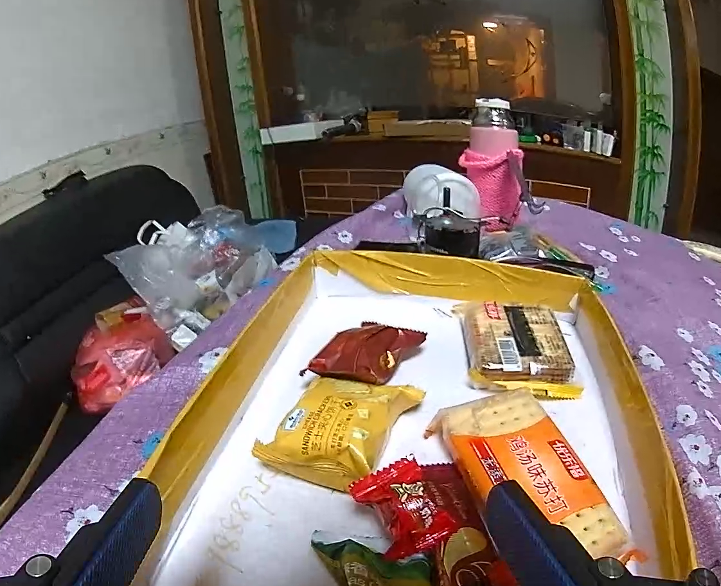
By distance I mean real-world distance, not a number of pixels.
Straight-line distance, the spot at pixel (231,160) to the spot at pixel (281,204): 1.1 feet.
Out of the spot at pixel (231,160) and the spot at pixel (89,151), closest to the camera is the spot at pixel (89,151).
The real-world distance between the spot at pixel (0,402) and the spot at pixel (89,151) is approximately 3.0 feet.
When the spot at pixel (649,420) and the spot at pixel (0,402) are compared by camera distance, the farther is the spot at pixel (0,402).
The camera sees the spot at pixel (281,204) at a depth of 4.8 feet.
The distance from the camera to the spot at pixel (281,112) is 4.5 feet.
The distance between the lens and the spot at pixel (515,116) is 4.0 feet.
